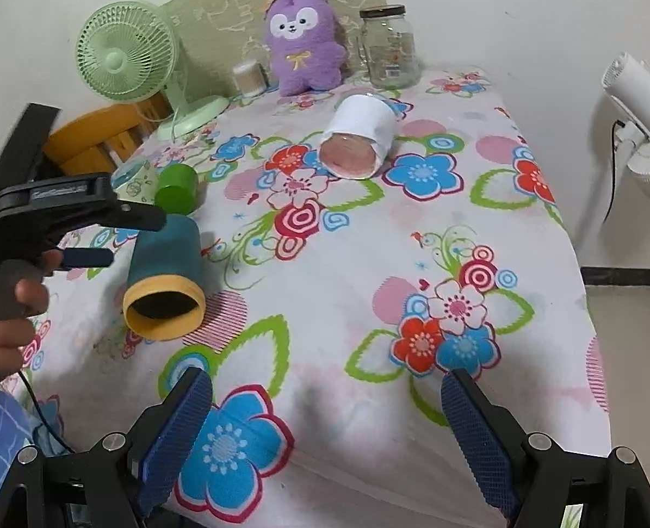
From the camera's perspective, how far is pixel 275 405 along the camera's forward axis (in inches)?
7.80

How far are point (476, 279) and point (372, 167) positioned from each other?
15.8 cm

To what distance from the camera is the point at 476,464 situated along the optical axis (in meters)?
0.08

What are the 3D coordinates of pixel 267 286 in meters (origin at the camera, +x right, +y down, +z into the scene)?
(-0.046, 0.018, 0.267)

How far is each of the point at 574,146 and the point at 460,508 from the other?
817mm

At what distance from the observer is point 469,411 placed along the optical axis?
0.09 metres

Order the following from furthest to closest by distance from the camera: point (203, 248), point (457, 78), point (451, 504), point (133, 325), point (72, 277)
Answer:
point (457, 78)
point (72, 277)
point (203, 248)
point (133, 325)
point (451, 504)

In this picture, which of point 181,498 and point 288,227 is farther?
point 288,227

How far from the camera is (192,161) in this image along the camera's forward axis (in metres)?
0.49

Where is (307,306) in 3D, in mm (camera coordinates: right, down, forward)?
(-13, 31, 244)

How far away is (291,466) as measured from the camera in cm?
16.9

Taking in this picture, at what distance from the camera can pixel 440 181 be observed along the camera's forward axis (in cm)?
30.6

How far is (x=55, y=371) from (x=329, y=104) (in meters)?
0.54

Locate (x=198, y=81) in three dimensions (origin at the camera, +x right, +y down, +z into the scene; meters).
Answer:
(-0.302, -0.443, 0.682)

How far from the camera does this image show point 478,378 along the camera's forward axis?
0.18 m

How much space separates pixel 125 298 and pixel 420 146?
0.33m

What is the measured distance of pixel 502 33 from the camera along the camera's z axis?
473 millimetres

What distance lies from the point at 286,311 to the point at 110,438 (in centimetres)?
18.3

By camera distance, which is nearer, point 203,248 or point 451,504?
point 451,504

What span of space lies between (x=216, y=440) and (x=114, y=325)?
0.18m

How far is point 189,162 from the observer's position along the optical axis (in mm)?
490

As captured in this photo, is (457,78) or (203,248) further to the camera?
(457,78)

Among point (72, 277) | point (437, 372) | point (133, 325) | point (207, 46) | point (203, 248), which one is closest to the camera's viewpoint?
point (437, 372)
